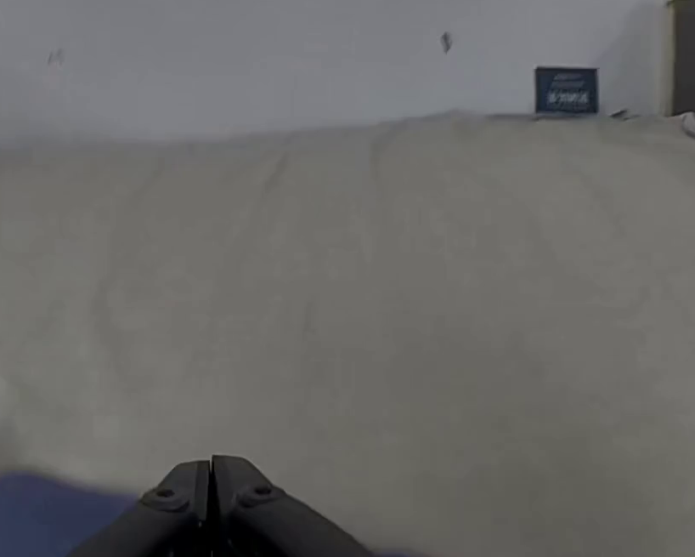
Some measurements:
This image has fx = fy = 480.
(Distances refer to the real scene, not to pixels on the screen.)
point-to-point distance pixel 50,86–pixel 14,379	110cm.
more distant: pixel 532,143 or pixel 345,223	Pixel 532,143.
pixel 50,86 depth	103cm.
